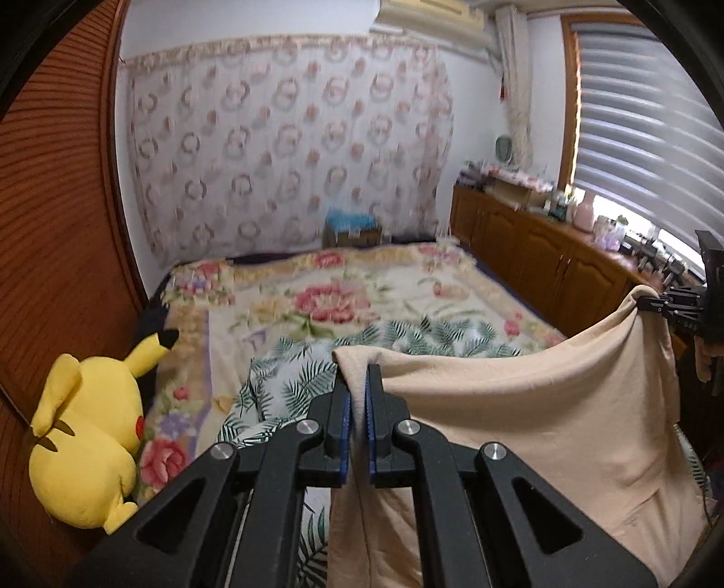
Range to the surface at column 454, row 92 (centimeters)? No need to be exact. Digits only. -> 158
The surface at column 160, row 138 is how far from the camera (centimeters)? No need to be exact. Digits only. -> 119
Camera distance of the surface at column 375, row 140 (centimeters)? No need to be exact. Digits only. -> 167
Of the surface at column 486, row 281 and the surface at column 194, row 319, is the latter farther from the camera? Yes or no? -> No.
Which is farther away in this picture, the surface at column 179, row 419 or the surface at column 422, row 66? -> surface at column 422, row 66
